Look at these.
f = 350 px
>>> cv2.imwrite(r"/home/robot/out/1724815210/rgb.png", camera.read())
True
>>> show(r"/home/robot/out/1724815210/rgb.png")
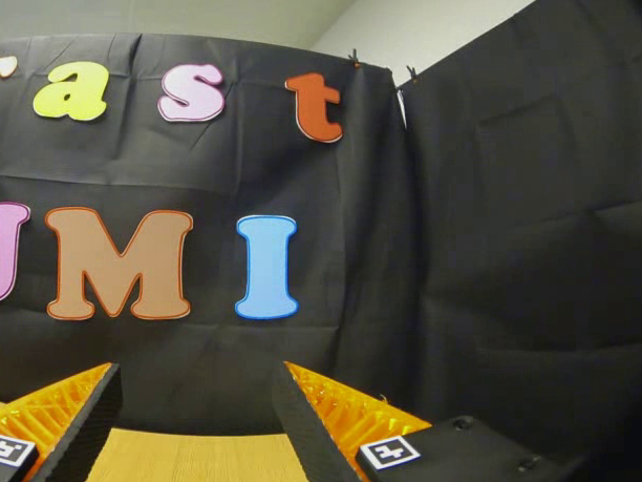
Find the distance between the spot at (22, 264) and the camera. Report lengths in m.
That's 0.563 m.
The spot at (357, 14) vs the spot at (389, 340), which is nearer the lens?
The spot at (389, 340) is the nearer one.
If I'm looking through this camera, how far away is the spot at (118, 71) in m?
The depth is 0.793 m.
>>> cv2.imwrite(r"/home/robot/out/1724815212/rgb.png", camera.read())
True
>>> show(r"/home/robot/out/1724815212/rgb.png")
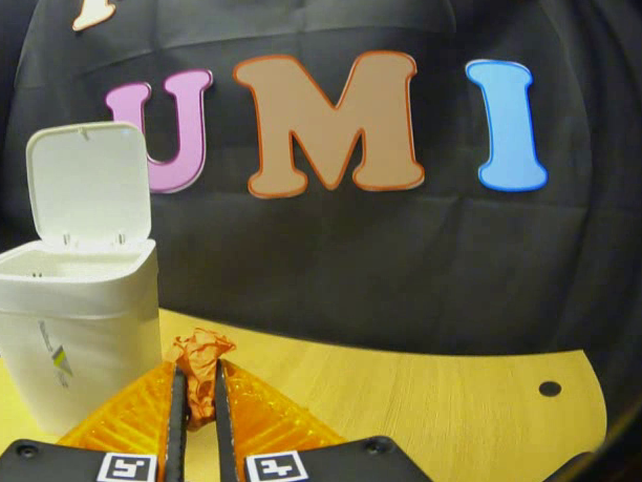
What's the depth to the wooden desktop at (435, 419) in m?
About 0.413 m.
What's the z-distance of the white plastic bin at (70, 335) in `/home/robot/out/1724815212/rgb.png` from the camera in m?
About 0.233 m.
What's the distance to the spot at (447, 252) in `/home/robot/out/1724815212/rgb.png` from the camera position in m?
I'd estimate 0.629 m.
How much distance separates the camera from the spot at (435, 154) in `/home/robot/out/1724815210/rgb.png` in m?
Maybe 1.024 m.
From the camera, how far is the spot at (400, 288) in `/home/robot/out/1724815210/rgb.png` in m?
Roughly 0.931 m from the viewpoint.
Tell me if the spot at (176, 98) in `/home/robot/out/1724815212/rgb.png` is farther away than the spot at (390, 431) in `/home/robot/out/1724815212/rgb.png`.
Yes.
